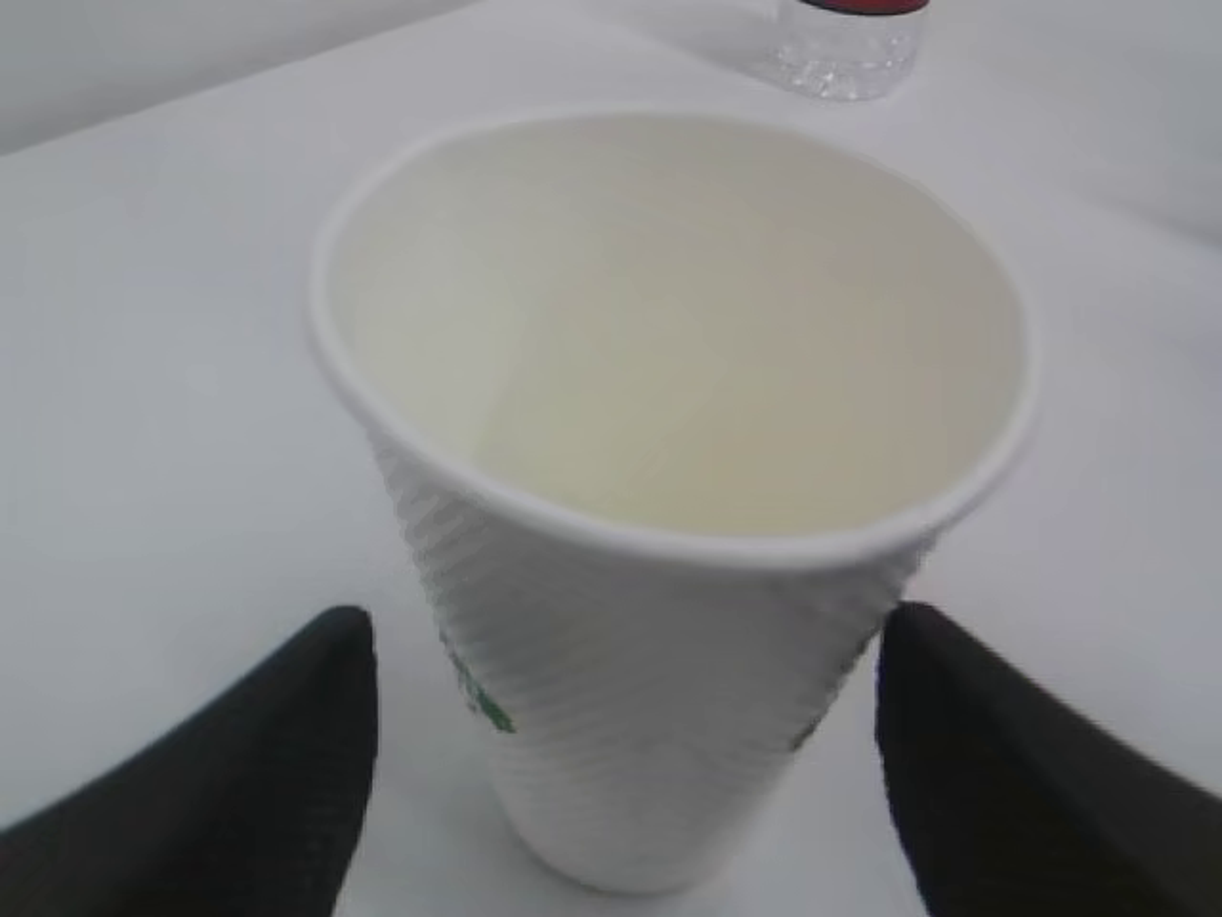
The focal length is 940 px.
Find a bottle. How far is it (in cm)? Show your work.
Position in the image: (846, 48)
Endpoints: (778, 50), (915, 50)
Apparent size = 915 - 778 = 137 px
True size ≈ 5.9 cm
Depth = focal length · true size / apparent size = 940 · 5.9 / 137 = 40.5 cm
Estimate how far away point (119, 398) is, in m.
0.264
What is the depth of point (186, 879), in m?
0.071
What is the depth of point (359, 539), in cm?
23.1
